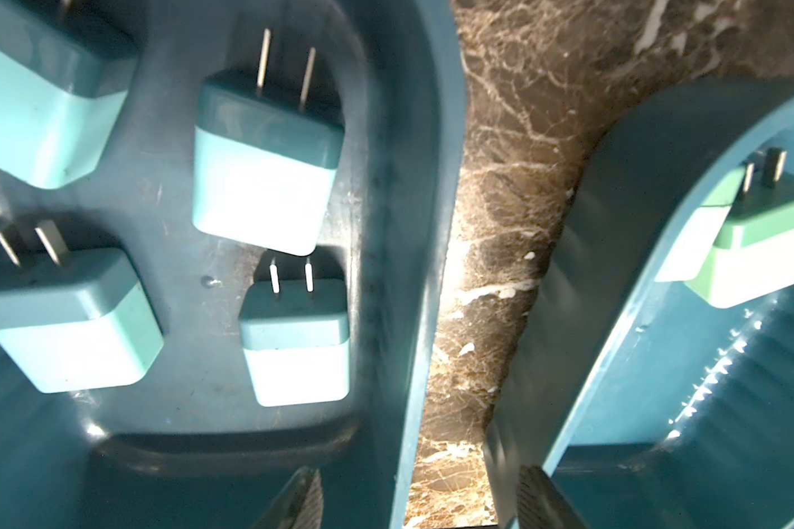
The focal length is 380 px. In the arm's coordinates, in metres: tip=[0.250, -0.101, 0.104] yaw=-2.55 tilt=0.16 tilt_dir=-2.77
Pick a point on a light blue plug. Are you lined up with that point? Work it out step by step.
Light blue plug: at (14, 80)
Where the gripper would land: (403, 407)
Error right in the picture ≈ -0.094 m
Error up in the picture ≈ 0.085 m
Picture right, in the arm's axes = (cos(yaw), sin(yaw)) = (cos(-2.55), sin(-2.55)) = (-0.830, -0.558)
Picture up, in the arm's axes = (-sin(yaw), cos(yaw)) = (0.558, -0.830)
Move = error right · picture right + error up · picture up = -0.094 · (-0.830, -0.558) + 0.085 · (0.558, -0.830) = (0.125, -0.018) m
Target = tip + move = (0.250, -0.101) + (0.125, -0.018) = (0.375, -0.119) m
Length of the move = √(0.125² + (-0.018)²) = 0.126 m
Lined up (within 0.02 m)? 0.126 ≥ 0.02, so no
